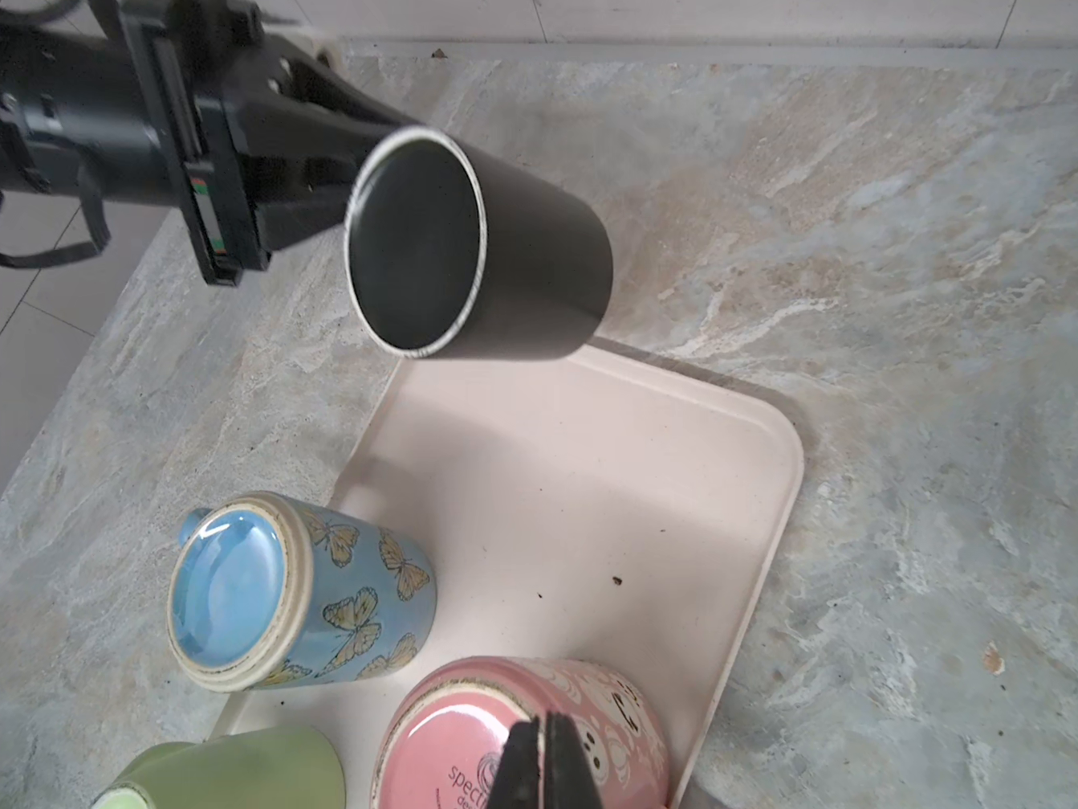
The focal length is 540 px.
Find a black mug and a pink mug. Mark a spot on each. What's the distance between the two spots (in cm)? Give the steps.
Black mug: at (500, 295), depth: about 19.9 cm
Pink mug: at (441, 750), depth: about 18.6 cm
Difference in the image plane: about 15.1 cm
Depth difference = 19.9 - 18.6 = 1.3 cm
Distance = sqrt(difference in the image plane^2 + depth difference^2) = sqrt(15.1^2 + 1.3^2) = 15.2 cm
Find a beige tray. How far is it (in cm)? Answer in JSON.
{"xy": [580, 472], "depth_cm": 32.4}
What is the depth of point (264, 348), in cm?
46.6
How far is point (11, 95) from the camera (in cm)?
19.8
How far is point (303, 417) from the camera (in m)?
0.42
